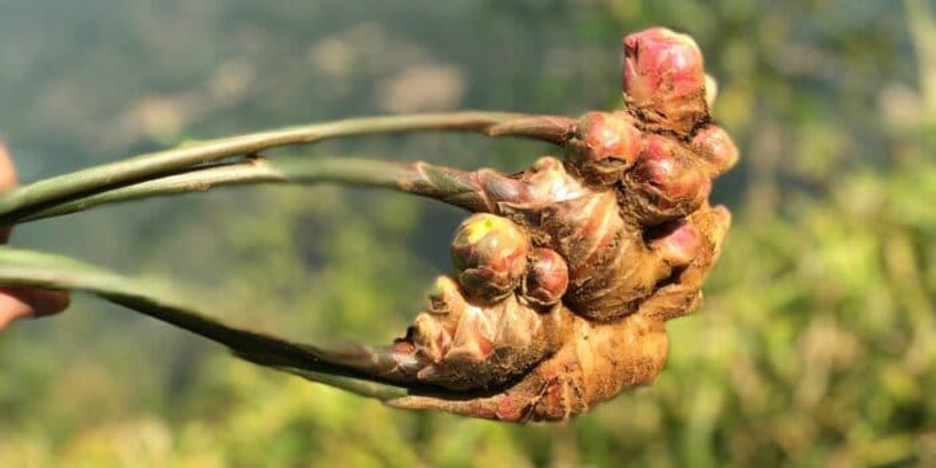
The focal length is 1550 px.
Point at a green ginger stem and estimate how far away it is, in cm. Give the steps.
Location: (296, 173)
Edge pixels: (19, 221), (472, 173)
Span in the image = sqrt((472 - 19)^2 + (221 - 173)^2) = 456 px
Physical span ≈ 12.4 cm
Distance from the camera = focal length * physical span / span in the image = 1550 * 12.4 / 456 = 42.1 cm
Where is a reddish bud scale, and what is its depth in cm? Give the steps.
Location: (665, 79)
Edge pixels: (646, 30), (685, 133)
Span in the image = sqrt((685 - 646)^2 + (133 - 30)^2) = 110 px
Physical span ≈ 3.2 cm
Distance from the camera = focal length * physical span / span in the image = 1550 * 3.2 / 110 = 45.1 cm
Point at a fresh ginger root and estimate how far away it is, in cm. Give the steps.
Location: (547, 258)
Edge pixels: (344, 387), (729, 141)
Span in the image = sqrt((729 - 344)^2 + (387 - 141)^2) = 457 px
Physical span ≈ 13.1 cm
Distance from the camera = focal length * physical span / span in the image = 1550 * 13.1 / 457 = 44.4 cm
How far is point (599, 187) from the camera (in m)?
0.45
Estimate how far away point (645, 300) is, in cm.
46.0
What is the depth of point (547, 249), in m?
0.44
